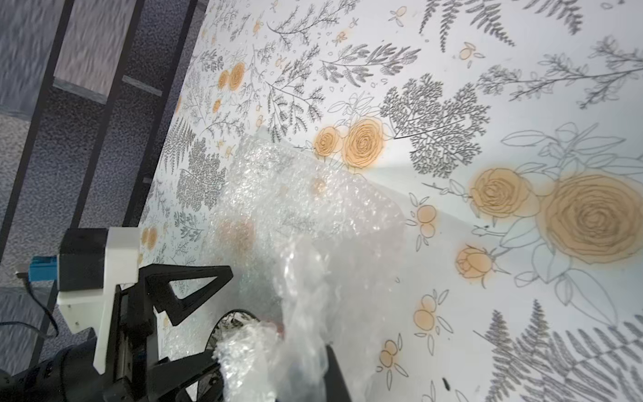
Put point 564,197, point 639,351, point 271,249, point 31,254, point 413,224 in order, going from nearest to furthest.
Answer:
point 639,351 → point 564,197 → point 413,224 → point 271,249 → point 31,254

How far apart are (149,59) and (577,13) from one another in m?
0.645

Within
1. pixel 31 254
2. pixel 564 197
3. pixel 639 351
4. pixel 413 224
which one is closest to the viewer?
pixel 639 351

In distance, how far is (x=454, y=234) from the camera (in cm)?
19.2

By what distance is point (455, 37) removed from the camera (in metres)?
0.212

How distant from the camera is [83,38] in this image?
50.1 cm

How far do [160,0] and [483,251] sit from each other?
2.205 ft

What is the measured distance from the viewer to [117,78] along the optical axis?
550 millimetres

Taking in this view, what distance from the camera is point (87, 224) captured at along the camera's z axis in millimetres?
586

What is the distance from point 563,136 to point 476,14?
0.317 ft

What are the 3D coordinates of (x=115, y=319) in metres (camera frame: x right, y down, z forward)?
(-0.148, 0.079, 0.217)

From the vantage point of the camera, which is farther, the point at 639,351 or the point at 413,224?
the point at 413,224

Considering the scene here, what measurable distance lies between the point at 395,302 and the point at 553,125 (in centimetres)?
13.1

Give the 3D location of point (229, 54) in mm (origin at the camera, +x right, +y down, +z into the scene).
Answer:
(-139, -206, 451)

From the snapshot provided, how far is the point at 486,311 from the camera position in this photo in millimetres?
175

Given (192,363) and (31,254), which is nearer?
(192,363)

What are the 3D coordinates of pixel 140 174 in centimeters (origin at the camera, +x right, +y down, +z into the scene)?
(-37.7, -5.1, 62.2)

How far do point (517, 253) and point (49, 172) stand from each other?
688 millimetres

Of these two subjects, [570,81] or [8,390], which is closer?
[570,81]

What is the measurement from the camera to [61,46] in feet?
1.592

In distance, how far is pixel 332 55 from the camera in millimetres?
293

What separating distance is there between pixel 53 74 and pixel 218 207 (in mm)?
392

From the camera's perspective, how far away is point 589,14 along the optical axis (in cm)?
16.5
